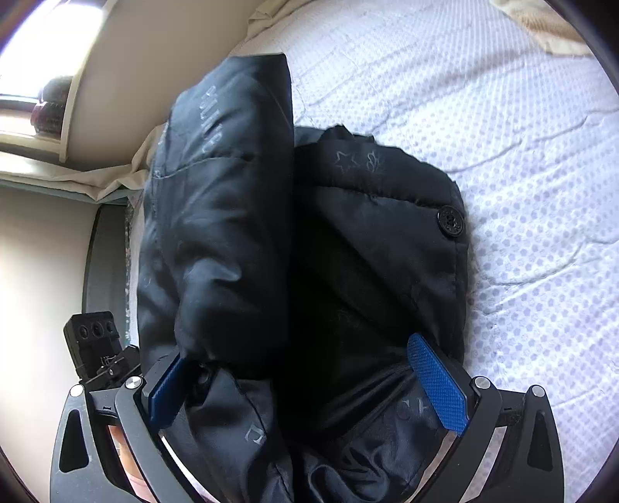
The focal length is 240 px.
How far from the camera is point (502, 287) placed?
0.09 meters

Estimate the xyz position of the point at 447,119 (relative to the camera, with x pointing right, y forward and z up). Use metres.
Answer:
(0.097, 0.120, 0.100)

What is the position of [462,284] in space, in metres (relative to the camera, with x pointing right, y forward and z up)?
(0.072, 0.093, -0.009)

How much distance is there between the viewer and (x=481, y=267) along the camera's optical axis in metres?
0.10

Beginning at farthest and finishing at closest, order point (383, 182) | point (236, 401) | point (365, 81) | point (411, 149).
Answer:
point (365, 81)
point (411, 149)
point (383, 182)
point (236, 401)

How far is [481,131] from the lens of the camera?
0.342ft

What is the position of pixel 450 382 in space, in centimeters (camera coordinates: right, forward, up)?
(5.1, 6.6, -4.2)

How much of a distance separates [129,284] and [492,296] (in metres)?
1.18

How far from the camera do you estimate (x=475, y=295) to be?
4.12 inches

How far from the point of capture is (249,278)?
0.08 meters

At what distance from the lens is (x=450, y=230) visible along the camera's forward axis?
93mm

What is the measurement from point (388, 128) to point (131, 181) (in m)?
0.95

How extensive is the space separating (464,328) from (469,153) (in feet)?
0.34

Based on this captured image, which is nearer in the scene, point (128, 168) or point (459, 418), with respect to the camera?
point (459, 418)

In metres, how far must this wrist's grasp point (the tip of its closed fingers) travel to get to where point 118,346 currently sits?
0.28

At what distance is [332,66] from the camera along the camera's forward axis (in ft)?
0.65

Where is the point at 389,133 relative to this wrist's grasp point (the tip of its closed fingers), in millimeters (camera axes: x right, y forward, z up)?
(61, 21, 135)

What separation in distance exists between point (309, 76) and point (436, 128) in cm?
18.5

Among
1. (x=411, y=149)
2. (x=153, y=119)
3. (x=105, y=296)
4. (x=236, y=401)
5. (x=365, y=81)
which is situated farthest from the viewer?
(x=105, y=296)

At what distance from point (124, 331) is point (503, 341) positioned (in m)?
1.21

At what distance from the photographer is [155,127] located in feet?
2.09

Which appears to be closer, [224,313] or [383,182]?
[224,313]

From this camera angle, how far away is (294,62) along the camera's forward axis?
0.25 m

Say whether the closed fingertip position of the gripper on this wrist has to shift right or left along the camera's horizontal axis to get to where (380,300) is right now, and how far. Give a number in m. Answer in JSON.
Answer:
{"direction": "right", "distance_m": 0.031}

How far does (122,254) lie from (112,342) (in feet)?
3.16

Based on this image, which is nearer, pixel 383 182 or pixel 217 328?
pixel 217 328

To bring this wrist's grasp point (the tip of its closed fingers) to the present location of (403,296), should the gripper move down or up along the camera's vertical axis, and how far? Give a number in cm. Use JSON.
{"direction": "up", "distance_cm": 2.3}
